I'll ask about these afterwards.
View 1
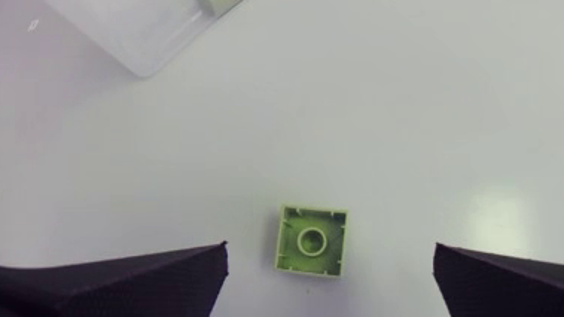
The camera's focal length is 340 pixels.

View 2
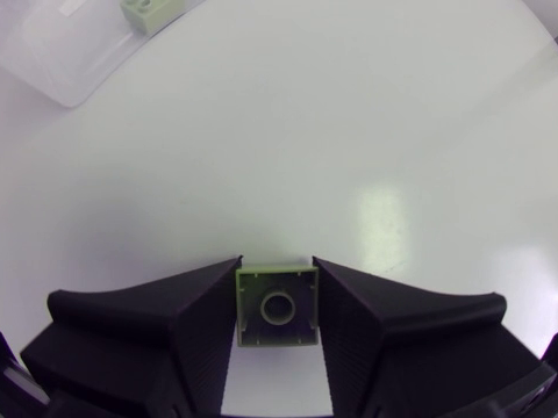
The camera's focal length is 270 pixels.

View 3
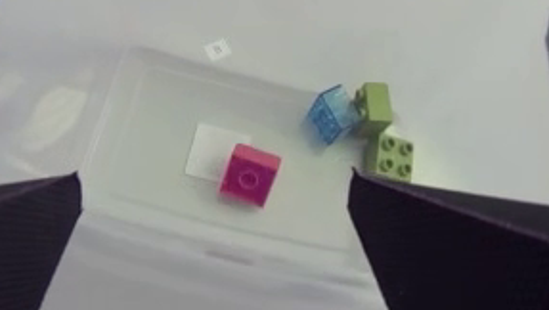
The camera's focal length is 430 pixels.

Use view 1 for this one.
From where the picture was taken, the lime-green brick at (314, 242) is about sixteen centimetres away.
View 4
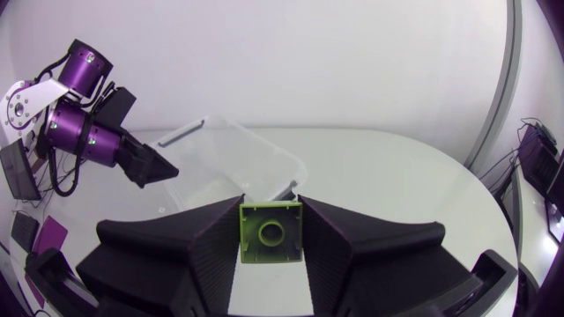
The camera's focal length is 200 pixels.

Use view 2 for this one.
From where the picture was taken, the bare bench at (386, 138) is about fourteen centimetres away.
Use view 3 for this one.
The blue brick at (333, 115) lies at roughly thirty centimetres from the camera.
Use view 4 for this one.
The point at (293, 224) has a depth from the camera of nine centimetres.
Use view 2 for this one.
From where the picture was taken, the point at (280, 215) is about thirteen centimetres away.
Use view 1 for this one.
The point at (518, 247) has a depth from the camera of fifteen centimetres.
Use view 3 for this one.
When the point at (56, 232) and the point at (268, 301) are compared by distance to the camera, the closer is the point at (56, 232).
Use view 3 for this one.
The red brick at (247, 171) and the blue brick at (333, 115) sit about seven centimetres from each other.
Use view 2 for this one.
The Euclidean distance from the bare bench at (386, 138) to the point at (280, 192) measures seven centimetres.
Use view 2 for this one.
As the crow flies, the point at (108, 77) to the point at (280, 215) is fourteen centimetres.
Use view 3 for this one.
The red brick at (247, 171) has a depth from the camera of twenty-nine centimetres.
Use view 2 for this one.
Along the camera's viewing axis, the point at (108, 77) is thirteen centimetres out.
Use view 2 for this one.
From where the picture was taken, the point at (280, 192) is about thirteen centimetres away.
